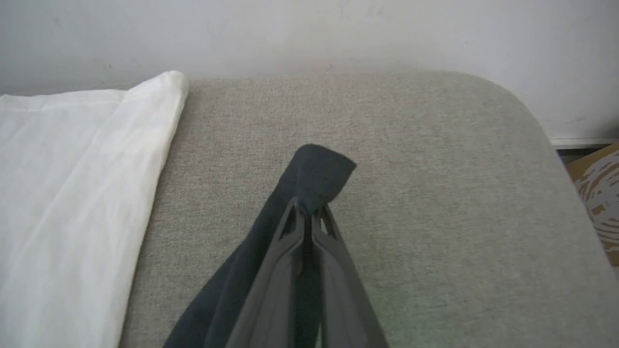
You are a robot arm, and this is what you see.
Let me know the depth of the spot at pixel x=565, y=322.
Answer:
approx. 12.8 centimeters
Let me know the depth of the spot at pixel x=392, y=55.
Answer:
approx. 30.0 centimeters
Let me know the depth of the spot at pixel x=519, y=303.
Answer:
approx. 13.1 centimeters
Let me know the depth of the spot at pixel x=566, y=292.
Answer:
approx. 13.6 centimeters
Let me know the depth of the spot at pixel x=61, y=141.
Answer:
approx. 16.6 centimeters
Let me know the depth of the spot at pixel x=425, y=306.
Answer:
approx. 12.6 centimeters
